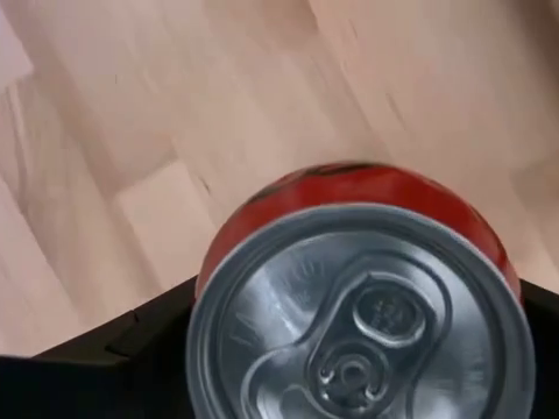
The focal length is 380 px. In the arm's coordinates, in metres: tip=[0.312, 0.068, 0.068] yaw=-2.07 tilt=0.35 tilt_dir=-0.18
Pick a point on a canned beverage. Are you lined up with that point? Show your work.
Canned beverage: pixel (358, 319)
Going straight down, the gripper lands at: (354, 276)
Gap right in the image ≈ 0.002 m
Gap up in the image ≈ 0.000 m
Image right, in the arm's axes = (cos(yaw), sin(yaw)) = (cos(-2.07), sin(-2.07)) = (-0.479, -0.878)
Image up, in the arm's axes = (-sin(yaw), cos(yaw)) = (0.878, -0.479)
Move = gap right * image right + gap up * image up = 0.002 * (-0.479, -0.878) + 0.000 * (0.878, -0.479) = (-0.001, -0.002) m
New position = tip + move = (0.312, 0.068) + (-0.001, -0.002) = (0.311, 0.066) m
Length of the move = sqrt((-0.001)^2 + (-0.002)^2) = 0.002 m
Lined up (within 0.02 m)? 0.002 < 0.02, so yes
